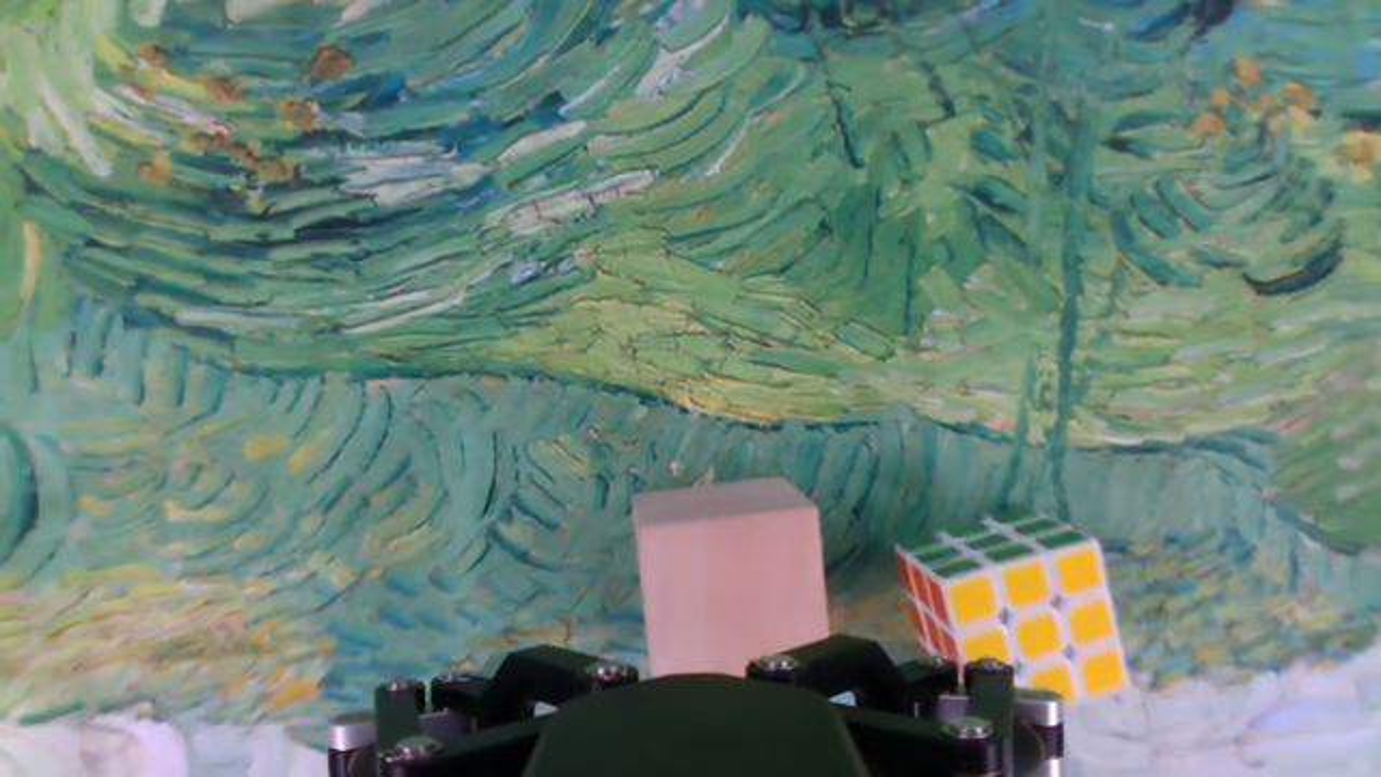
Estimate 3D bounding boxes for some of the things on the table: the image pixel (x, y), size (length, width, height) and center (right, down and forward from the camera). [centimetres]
- Rubik's cube: [1026, 592]; [5.9, 5.8, 5.7]; [11.1, 7.8, 35.4] cm

